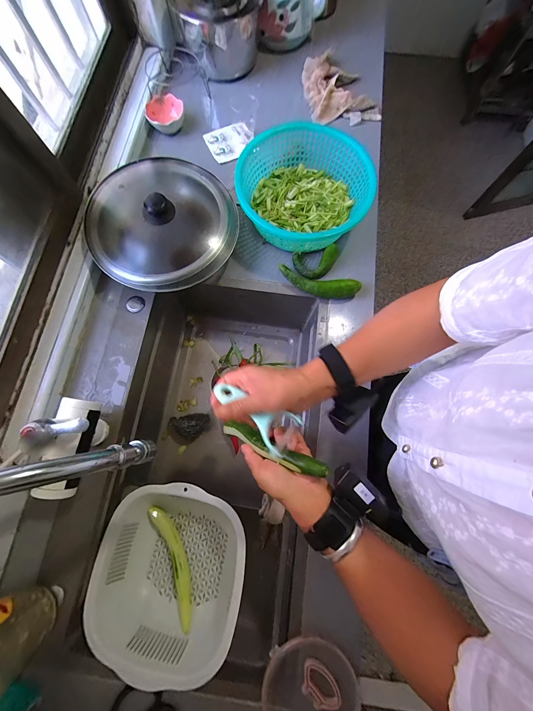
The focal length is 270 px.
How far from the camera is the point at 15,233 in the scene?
46.3 centimetres

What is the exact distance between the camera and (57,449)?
413mm

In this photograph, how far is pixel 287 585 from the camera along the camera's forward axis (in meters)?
0.458

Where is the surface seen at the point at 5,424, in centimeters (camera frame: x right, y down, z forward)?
(-45.1, 11.9, 46.5)

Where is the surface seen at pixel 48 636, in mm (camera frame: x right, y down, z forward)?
(-335, 432, 414)

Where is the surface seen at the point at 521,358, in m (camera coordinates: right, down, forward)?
(0.201, 0.002, 0.212)

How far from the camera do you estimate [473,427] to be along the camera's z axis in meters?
0.215

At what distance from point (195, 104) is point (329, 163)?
0.481 meters

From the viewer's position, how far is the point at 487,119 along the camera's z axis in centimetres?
162.7

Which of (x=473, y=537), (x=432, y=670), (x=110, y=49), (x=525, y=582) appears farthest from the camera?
(x=110, y=49)

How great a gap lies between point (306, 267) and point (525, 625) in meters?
0.562

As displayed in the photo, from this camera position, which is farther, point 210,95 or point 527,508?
point 210,95

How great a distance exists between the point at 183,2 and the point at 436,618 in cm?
119.5

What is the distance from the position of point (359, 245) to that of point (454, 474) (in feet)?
1.587

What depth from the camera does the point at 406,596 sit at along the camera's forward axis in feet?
0.915

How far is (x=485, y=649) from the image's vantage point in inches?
9.06

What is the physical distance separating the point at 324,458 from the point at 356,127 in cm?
83.2

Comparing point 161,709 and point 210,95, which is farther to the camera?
point 210,95

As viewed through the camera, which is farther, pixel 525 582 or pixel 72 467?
pixel 72 467

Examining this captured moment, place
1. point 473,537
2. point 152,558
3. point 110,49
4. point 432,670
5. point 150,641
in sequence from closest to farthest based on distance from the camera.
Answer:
point 473,537
point 432,670
point 150,641
point 152,558
point 110,49

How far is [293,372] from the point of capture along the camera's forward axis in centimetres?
34.2

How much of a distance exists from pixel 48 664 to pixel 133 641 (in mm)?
118

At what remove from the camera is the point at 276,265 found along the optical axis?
60.5 cm
